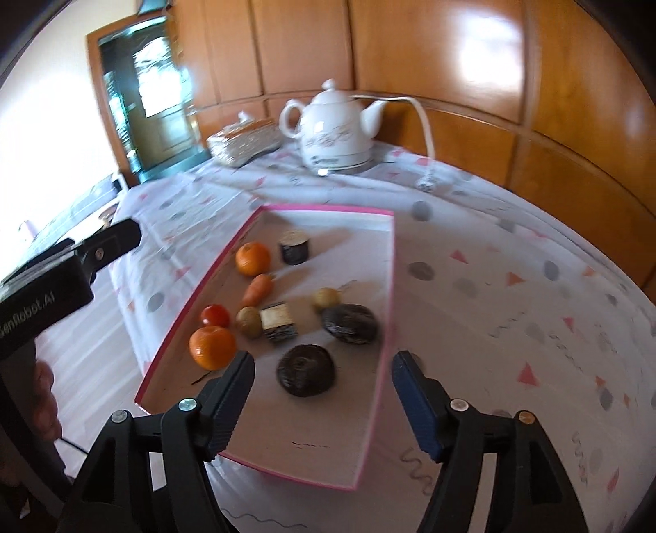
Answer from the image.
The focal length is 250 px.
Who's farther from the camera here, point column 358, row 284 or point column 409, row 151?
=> point column 409, row 151
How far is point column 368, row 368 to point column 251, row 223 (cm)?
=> 24.2
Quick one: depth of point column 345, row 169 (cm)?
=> 46.5
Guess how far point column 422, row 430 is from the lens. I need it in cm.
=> 7.1
